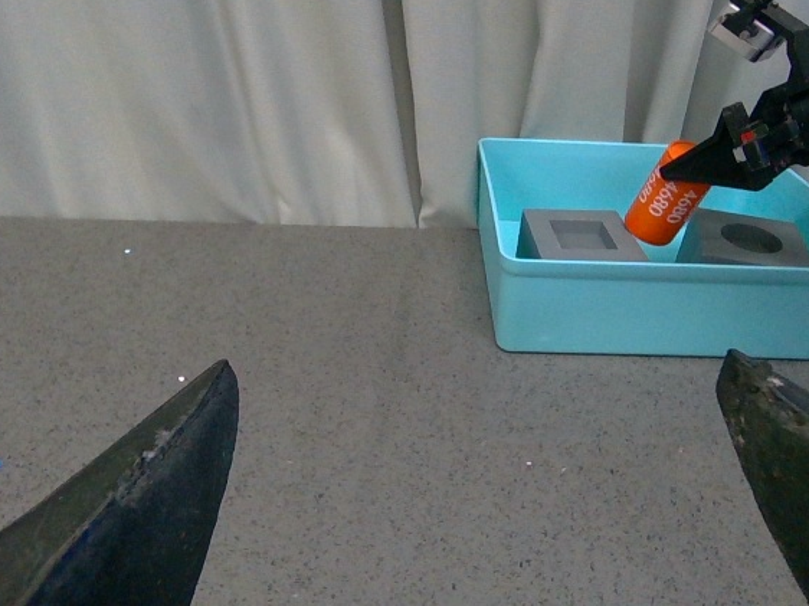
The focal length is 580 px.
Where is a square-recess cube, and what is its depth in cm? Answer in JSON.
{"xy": [553, 235], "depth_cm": 49.3}
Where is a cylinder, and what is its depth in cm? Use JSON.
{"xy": [665, 203], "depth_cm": 47.7}
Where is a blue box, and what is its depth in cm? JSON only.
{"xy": [662, 304], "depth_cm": 44.7}
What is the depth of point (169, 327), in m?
0.505
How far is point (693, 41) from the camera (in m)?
0.550
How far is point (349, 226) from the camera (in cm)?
66.1
